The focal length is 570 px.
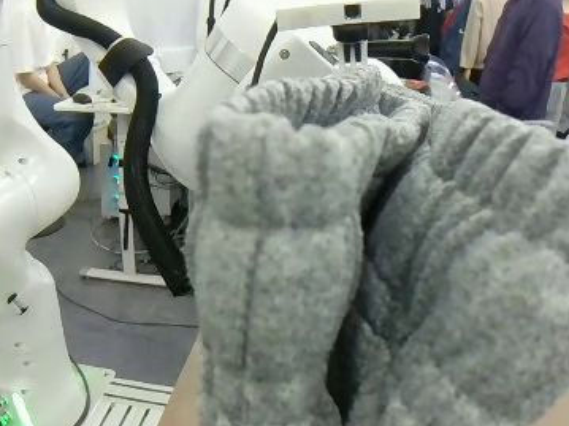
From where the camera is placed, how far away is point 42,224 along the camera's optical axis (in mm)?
685

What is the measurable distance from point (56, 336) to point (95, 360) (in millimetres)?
1435

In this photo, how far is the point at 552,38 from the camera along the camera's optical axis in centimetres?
215.3

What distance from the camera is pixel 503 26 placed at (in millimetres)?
2267

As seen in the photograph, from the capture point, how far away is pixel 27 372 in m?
0.702

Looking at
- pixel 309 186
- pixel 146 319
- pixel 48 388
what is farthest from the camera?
pixel 146 319

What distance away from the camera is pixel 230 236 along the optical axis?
71 mm

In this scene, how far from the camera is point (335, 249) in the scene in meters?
0.071

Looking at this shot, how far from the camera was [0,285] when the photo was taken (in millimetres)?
625

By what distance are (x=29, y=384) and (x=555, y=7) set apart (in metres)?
2.312

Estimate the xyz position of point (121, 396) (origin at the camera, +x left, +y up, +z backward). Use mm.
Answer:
(260, -281, -844)

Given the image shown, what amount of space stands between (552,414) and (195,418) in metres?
0.444

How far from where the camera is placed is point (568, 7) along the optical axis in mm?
3386

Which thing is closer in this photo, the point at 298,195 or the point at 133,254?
the point at 298,195

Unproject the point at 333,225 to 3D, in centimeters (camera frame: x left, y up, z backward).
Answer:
(-0.6, -0.2, -7.1)

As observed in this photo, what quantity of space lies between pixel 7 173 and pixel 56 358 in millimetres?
269

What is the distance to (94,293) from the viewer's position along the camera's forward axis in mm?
2517

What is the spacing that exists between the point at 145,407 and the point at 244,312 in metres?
0.830

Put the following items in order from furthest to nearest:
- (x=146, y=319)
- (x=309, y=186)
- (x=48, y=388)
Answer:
(x=146, y=319)
(x=48, y=388)
(x=309, y=186)

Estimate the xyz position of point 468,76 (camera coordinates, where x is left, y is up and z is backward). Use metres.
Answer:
(-1.137, 0.878, -3.432)

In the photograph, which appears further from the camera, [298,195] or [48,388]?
[48,388]

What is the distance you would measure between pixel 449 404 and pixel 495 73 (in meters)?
2.482

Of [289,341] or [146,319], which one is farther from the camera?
[146,319]
